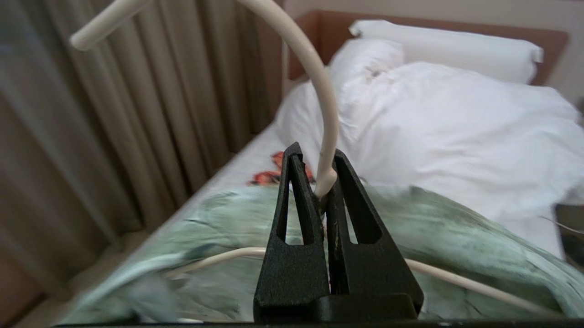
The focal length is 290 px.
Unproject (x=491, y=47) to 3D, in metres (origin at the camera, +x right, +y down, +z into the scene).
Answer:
(0.815, -0.483, 1.190)

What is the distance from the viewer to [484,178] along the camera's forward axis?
2.730 feet

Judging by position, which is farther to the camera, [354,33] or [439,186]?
[354,33]

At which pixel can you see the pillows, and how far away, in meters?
[447, 50], 1.255 meters

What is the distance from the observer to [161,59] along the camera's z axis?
4.976 feet

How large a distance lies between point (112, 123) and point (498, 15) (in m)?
1.856

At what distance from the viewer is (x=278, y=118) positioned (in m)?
1.373

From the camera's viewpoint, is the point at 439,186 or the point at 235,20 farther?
the point at 235,20

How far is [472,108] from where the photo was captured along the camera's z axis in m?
0.887

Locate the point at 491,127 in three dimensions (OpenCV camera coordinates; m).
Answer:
(0.590, -0.111, 0.863)

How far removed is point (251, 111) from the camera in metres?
2.202

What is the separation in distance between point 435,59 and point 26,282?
2.158 m

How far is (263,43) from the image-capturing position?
2.000 meters

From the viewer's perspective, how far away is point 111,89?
1341 mm

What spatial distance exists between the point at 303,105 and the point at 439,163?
0.584 metres

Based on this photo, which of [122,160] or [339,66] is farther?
[122,160]

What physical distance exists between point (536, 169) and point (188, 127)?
1622 mm

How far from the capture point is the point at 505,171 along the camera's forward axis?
83.3 centimetres
